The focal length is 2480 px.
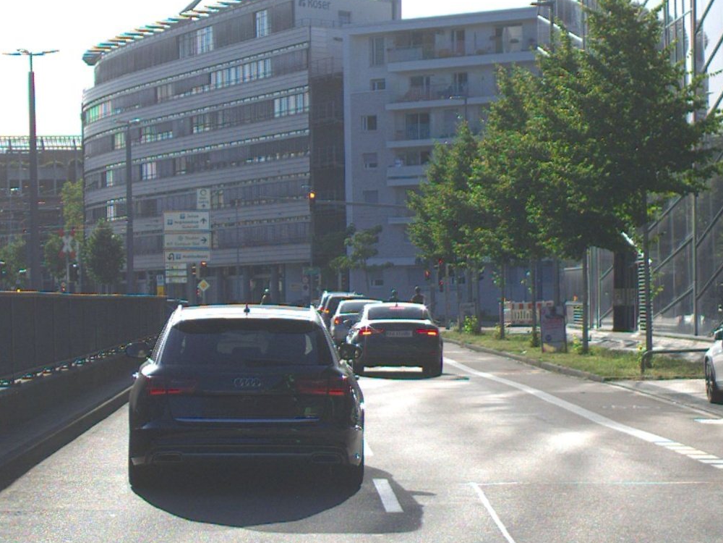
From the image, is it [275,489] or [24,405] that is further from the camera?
[24,405]

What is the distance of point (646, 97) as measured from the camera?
45.6 meters

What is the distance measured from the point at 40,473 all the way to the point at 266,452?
261 centimetres

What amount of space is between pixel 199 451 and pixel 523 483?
2.83 m

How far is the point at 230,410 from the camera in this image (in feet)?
58.6

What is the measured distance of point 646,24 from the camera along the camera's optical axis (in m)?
46.0

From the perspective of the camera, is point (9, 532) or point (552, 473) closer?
point (9, 532)

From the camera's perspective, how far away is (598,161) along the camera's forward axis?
4697 centimetres

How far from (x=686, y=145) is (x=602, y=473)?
87.1ft

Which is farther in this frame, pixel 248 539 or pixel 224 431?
pixel 224 431

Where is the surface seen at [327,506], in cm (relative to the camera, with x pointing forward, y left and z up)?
(1735, 24, -164)

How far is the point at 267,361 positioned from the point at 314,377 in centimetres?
39

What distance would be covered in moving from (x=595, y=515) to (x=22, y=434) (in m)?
7.38

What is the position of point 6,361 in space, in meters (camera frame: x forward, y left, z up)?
(24.05, 3.46, -0.87)

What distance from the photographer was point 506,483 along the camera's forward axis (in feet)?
64.0

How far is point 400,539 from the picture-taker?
15105 mm

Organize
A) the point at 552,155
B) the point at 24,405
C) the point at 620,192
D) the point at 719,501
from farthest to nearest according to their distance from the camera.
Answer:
the point at 552,155 → the point at 620,192 → the point at 24,405 → the point at 719,501

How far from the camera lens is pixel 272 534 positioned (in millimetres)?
15333

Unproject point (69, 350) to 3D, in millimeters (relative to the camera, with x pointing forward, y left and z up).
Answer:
(31053, 3670, -992)

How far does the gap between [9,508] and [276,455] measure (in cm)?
208

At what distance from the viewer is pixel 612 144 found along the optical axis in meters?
46.2

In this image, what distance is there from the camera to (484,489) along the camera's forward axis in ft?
62.0

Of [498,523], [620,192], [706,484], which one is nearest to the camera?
[498,523]
